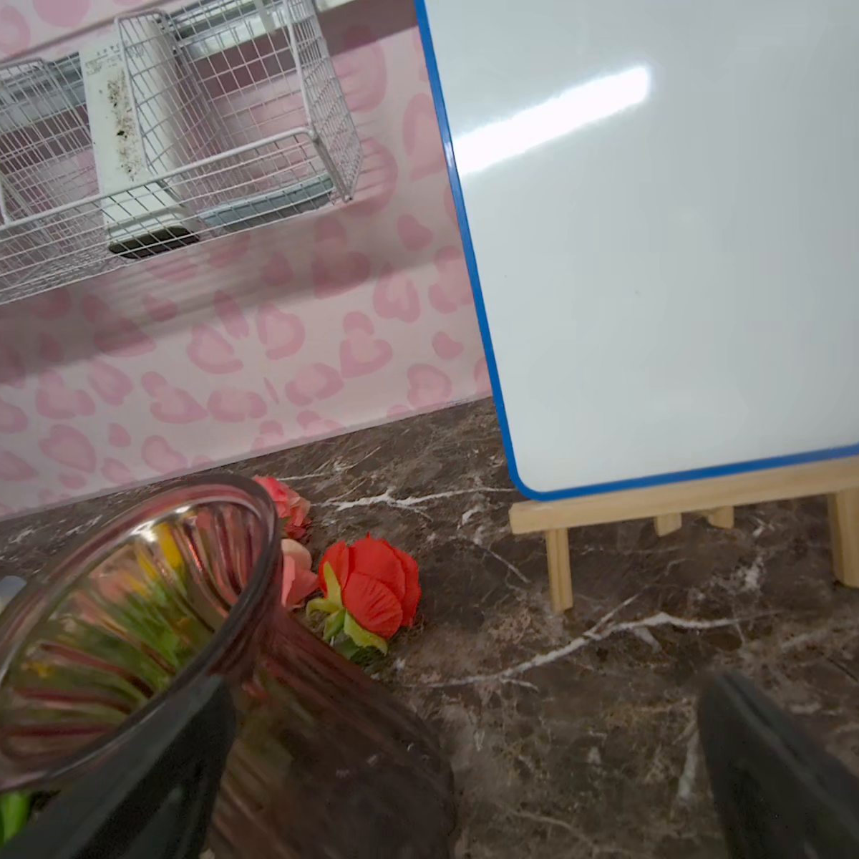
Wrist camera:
How far off is the red rose seen at (297, 505) from the hand's fingertips? Tell me briefly. Answer: I'd put it at 398 mm.
